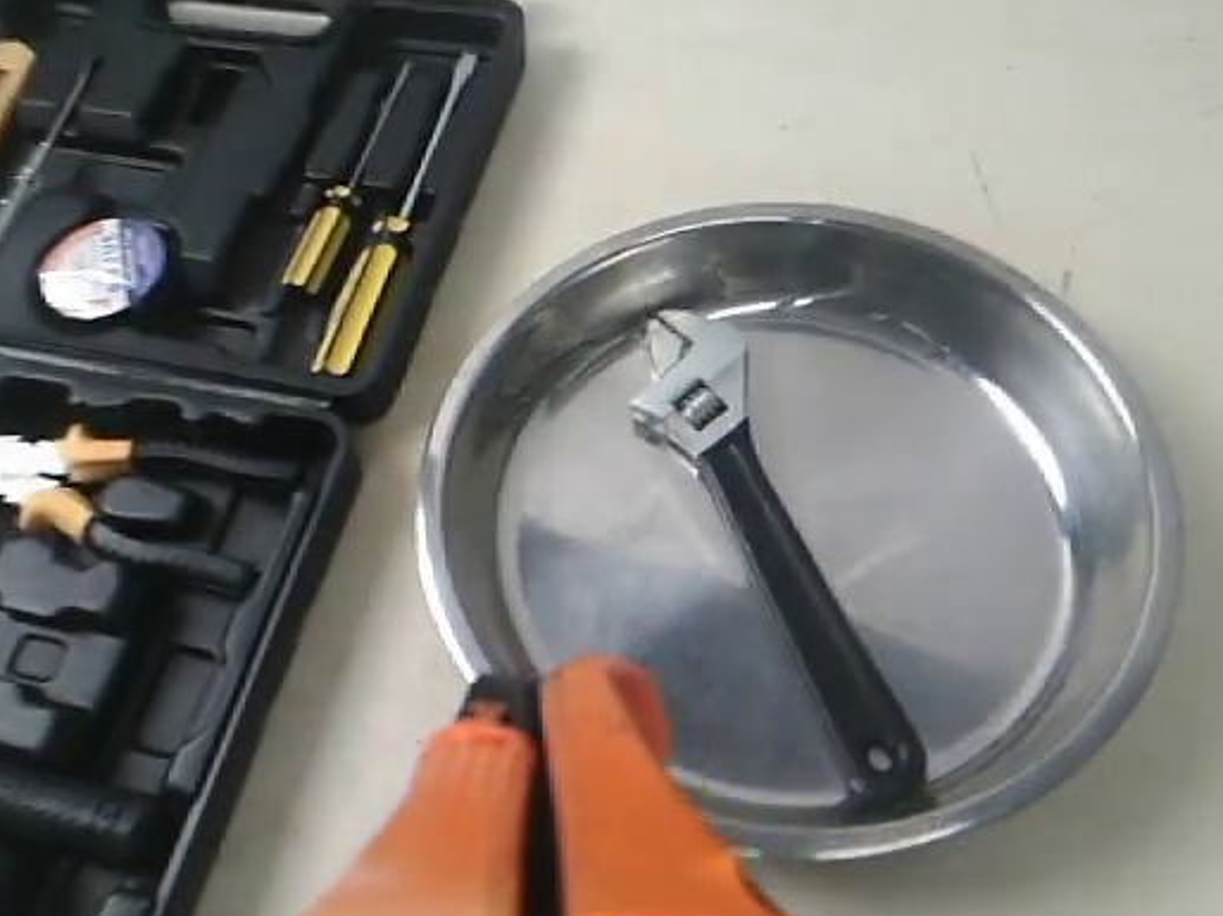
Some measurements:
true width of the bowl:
9.3 in
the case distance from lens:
15.5 in
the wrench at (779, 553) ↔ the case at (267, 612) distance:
6.8 in
